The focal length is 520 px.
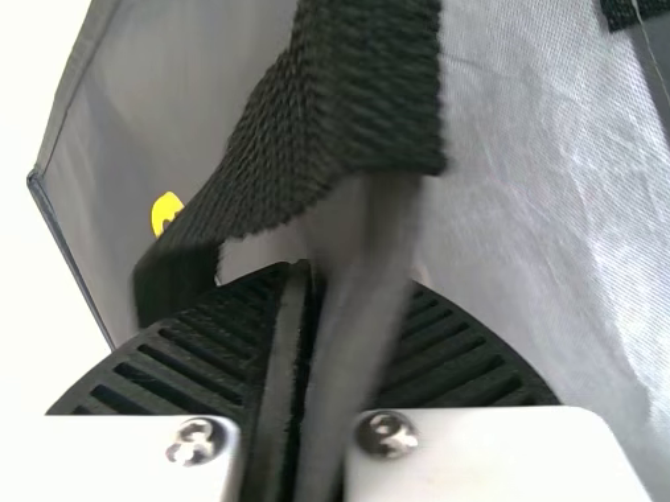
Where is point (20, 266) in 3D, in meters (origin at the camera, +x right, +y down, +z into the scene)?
(-0.225, 0.011, 0.380)

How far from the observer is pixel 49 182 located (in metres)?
0.40

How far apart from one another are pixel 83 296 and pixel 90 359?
48 millimetres

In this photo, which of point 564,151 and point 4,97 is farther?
point 4,97

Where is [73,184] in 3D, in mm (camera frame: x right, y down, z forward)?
(-194, -50, 394)

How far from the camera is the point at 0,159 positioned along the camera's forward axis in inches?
15.13

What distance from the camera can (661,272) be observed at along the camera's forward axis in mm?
173

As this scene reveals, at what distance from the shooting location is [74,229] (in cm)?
39.8

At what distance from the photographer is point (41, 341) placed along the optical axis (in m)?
0.38

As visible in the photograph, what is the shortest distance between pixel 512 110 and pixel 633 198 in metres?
0.05

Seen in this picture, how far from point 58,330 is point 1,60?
207 millimetres

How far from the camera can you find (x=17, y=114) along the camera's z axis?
1.295ft

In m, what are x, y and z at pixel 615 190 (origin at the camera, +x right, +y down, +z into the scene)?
(0.096, -0.021, 0.172)

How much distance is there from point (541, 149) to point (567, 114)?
1.6 centimetres

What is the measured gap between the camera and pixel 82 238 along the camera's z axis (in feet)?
1.30

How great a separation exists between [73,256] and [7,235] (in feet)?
0.15

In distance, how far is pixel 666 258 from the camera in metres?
0.17

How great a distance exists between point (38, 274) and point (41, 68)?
0.16m

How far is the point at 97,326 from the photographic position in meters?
0.40
